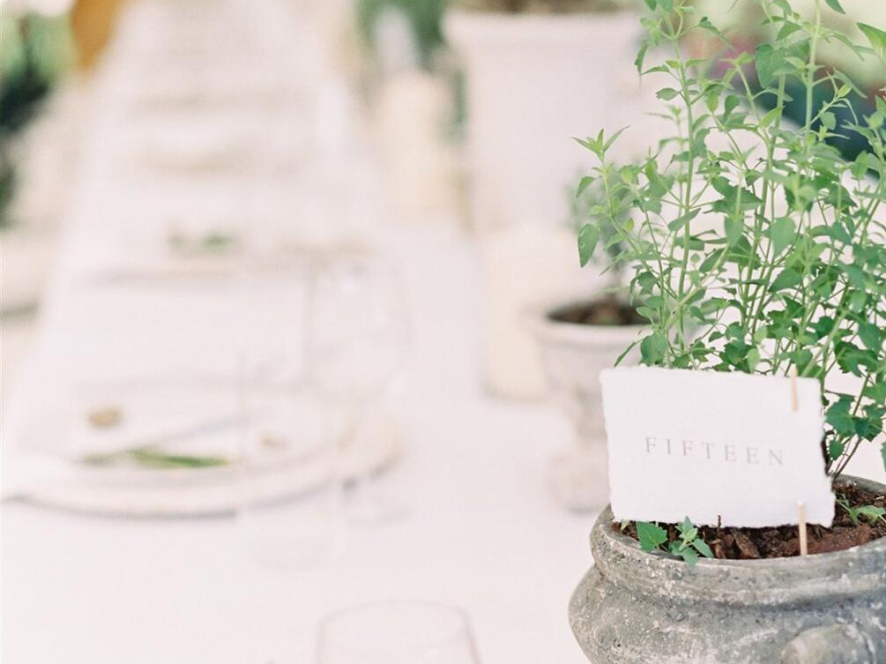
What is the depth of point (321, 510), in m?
1.310
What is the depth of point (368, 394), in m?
1.327
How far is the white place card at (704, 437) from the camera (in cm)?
78.9
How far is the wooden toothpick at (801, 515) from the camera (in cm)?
77.3
